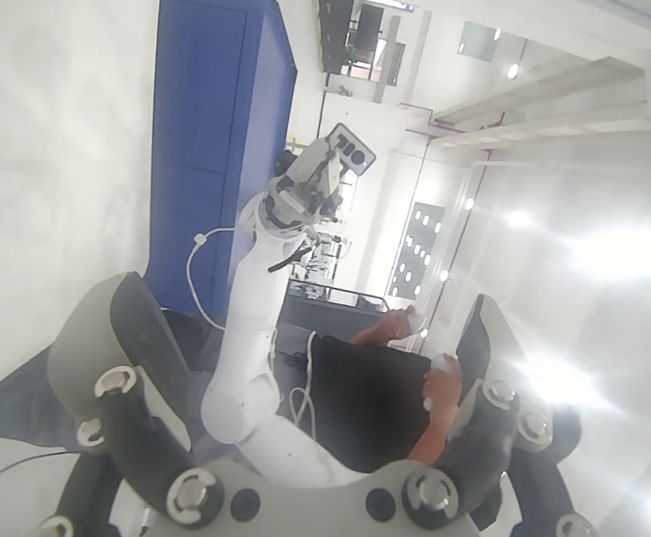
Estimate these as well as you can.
### Estimate depth: the spot at pixel x=449, y=282. Roughly is fine.
690 cm.

### Estimate depth: the spot at pixel x=367, y=17. Roughly is fine.
545 cm.

### Estimate depth: the spot at pixel x=471, y=108. Roughly is fine.
622 cm.

### Estimate depth: the spot at pixel x=339, y=61. Roughly is fine.
630 cm.

### Estimate depth: the spot at pixel x=609, y=142. Roughly is fine.
433 cm.

